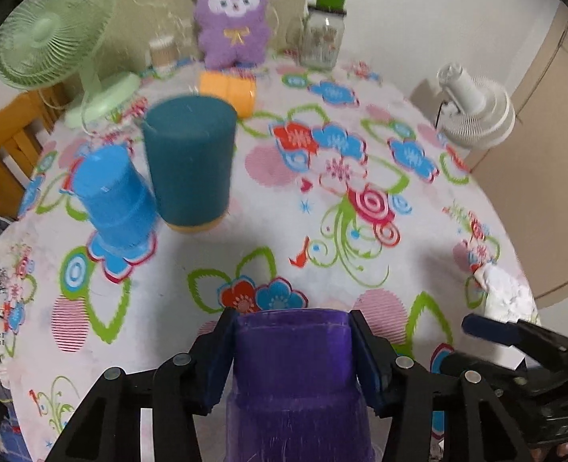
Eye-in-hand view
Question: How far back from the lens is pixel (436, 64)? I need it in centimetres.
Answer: 56.1 cm

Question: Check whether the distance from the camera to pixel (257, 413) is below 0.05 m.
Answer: no

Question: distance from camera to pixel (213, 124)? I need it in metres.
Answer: 0.132 m

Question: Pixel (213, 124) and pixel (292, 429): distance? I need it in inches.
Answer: 6.1 in

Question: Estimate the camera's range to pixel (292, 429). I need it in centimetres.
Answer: 6.6 cm

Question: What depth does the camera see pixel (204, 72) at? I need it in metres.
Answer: 0.238 m

